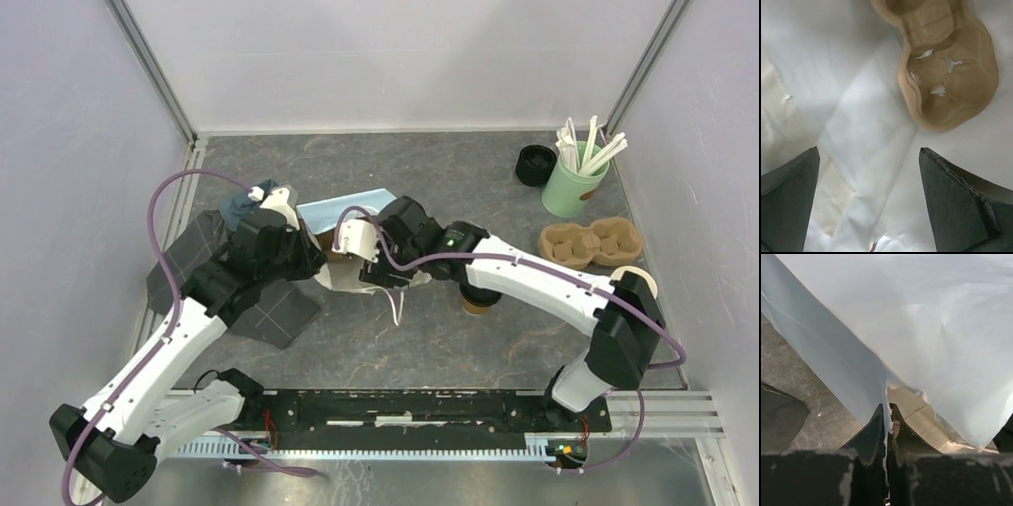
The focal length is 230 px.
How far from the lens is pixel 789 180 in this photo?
0.092 meters

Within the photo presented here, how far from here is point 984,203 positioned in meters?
0.068

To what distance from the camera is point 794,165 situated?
4.11 inches

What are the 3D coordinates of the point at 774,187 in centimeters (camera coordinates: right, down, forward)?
(-4.1, 2.2, 7.9)

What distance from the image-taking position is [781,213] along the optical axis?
0.084m

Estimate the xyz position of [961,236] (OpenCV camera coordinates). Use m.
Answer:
(0.027, 0.040, 0.083)

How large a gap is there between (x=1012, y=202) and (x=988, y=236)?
1.2 centimetres

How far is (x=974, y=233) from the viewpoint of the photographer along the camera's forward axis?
72 millimetres

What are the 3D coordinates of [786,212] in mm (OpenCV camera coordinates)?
(-41, 35, 89)

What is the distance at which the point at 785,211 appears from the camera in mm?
87

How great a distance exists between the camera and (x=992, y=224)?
6.2 cm

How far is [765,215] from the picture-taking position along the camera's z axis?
0.230 ft

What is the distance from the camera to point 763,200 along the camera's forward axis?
7.0 cm
